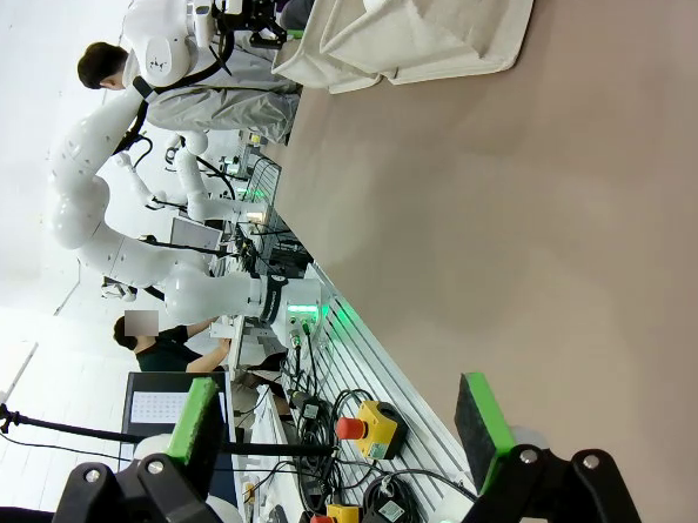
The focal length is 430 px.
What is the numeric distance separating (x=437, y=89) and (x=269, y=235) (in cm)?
175.6

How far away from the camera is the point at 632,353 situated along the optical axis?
0.689 ft

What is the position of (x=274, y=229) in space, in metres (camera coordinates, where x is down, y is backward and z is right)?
(-0.164, -2.159, -0.382)

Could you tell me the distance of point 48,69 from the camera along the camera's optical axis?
3279mm

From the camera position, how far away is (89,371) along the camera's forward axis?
3293 millimetres

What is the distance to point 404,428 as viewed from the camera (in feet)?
2.157

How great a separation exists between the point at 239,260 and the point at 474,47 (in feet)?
7.638

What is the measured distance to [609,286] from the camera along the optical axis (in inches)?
9.26

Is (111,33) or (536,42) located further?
(111,33)

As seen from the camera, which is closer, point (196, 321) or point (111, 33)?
point (196, 321)

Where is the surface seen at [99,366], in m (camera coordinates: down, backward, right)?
(0.956, -3.410, -2.325)

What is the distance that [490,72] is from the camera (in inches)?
14.57

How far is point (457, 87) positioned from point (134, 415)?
4.160 ft

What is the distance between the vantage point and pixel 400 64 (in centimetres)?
45.6

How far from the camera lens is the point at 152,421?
1.161 meters

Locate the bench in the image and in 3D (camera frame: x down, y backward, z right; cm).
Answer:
(532,223), at (-3.0, -30.7, 14.2)

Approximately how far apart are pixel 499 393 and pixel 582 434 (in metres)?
0.085

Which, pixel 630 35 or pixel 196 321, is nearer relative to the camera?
pixel 630 35
